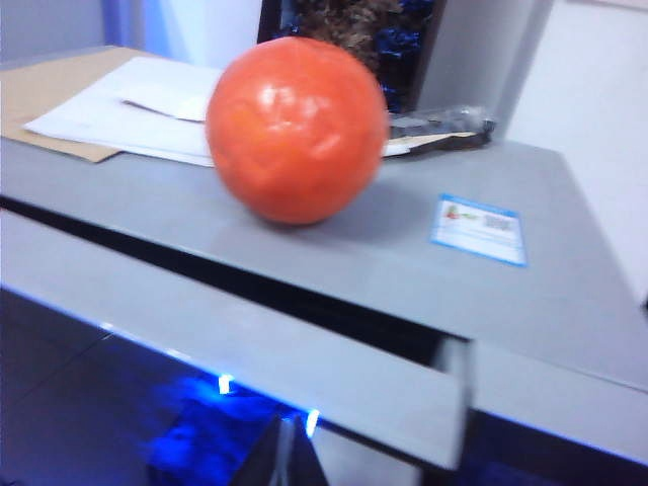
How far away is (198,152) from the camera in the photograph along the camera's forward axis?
25.8cm

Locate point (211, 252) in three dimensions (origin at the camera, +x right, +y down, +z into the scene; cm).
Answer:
(-4.8, 0.5, 18.6)

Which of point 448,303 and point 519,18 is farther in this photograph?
point 519,18

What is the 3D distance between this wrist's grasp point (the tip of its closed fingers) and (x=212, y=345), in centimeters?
5.9

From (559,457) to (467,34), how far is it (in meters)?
0.624

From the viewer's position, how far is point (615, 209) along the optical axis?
1.693 feet

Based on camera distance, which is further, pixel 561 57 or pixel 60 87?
pixel 561 57

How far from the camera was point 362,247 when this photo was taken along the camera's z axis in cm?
20.7

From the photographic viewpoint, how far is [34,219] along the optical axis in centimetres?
19.8

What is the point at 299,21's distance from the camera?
1.895ft

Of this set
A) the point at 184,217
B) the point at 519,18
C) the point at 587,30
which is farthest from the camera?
the point at 519,18

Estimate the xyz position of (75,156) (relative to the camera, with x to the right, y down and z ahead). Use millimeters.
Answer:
(-128, -43, 233)

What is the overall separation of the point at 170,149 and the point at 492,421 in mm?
208

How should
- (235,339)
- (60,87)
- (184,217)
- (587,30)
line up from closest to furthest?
1. (235,339)
2. (184,217)
3. (60,87)
4. (587,30)

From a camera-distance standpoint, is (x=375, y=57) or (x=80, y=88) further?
(x=375, y=57)

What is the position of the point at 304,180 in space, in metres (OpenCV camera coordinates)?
(-0.010, -0.023, 0.171)

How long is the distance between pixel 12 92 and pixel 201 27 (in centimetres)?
52.4

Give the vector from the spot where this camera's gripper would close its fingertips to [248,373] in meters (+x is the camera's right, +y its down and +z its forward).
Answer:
(-0.016, 0.003, 0.044)

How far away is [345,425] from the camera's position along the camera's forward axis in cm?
13.1

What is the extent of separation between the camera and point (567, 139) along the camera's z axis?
49.7 cm

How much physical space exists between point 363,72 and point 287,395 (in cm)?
12.4

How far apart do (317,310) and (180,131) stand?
16.0 cm

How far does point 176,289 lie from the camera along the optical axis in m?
0.166

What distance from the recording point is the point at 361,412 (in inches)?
5.34

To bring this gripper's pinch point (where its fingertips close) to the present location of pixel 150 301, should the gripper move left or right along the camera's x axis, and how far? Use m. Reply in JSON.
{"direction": "left", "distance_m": 0.053}

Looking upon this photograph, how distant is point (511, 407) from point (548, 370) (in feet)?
0.083
